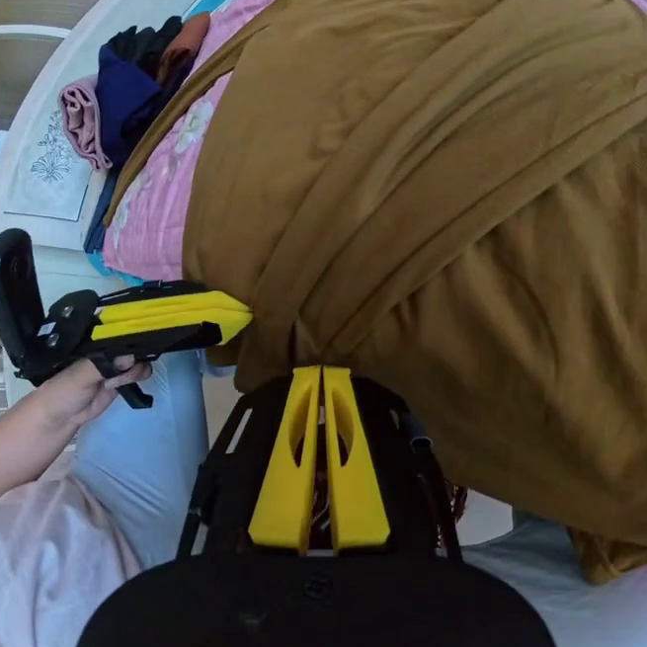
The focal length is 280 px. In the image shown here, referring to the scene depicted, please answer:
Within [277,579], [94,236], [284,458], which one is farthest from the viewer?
[94,236]

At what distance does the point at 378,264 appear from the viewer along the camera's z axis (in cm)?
14.0

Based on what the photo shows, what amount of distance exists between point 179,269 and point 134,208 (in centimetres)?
25.7

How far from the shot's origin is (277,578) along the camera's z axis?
37mm

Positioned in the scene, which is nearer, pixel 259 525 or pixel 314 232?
pixel 259 525

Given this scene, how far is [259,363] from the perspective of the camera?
22.2 centimetres

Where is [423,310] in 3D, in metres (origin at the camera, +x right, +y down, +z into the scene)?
(0.049, -0.007, 0.133)

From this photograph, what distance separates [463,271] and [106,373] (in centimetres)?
21.8

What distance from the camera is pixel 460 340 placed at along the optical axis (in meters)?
0.124

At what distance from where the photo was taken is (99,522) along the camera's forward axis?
5.39 inches

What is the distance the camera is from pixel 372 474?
6.8cm

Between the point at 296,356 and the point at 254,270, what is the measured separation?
7.0 cm

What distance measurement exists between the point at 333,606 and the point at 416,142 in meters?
0.176

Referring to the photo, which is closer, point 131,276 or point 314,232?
point 314,232

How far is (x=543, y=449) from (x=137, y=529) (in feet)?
1.013

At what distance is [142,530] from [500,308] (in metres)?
0.313

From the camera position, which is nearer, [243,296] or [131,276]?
[243,296]

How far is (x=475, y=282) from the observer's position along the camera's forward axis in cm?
11.5

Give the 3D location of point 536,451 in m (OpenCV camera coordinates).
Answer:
(0.110, 0.060, 0.106)

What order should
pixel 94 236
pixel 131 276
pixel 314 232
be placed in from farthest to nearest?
pixel 94 236
pixel 131 276
pixel 314 232

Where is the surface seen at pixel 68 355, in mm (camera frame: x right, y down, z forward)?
(-162, 14, 130)

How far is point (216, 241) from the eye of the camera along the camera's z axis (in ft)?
0.717

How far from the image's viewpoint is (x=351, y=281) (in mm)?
149
